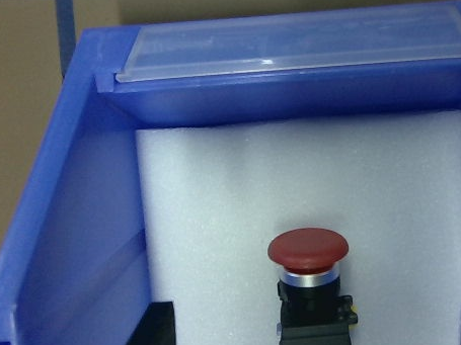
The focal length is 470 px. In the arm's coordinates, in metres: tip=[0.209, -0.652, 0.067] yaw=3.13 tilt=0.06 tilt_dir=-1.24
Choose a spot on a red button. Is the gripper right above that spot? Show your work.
Red button: at (307, 251)
Spot straight below the gripper: (317, 266)
Error right in the picture: about -0.005 m
Error up in the picture: about 0.005 m
Picture right, in the arm's axes = (cos(yaw), sin(yaw)) = (cos(3.13), sin(3.13)) = (-1.000, 0.012)
Picture up, in the arm's axes = (-sin(yaw), cos(yaw)) = (-0.012, -1.000)
Move = error right * picture right + error up * picture up = -0.005 * (-1.000, 0.012) + 0.005 * (-0.012, -1.000) = (0.005, -0.005) m
Goal = tip + move = (0.209, -0.652) + (0.005, -0.005) = (0.214, -0.657) m
Distance to move = sqrt(0.005^2 + (-0.005)^2) = 0.007 m
Lined up (within 0.02 m)? 0.007 < 0.02, so yes
